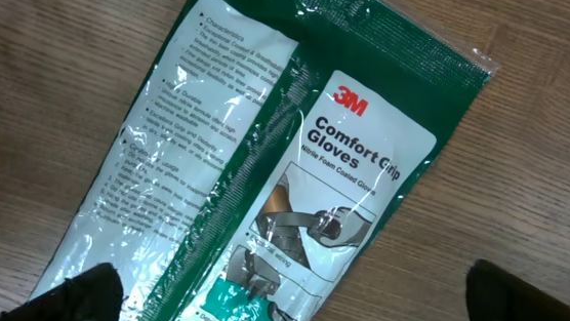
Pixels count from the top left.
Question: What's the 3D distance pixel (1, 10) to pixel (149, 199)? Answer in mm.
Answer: About 118mm.

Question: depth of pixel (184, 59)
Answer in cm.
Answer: About 15.3cm.

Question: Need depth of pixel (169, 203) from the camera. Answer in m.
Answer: About 0.159m.

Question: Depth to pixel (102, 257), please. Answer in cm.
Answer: About 16.2cm.

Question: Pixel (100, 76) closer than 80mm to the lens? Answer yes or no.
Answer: No.

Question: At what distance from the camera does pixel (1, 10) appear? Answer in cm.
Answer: About 16.6cm.

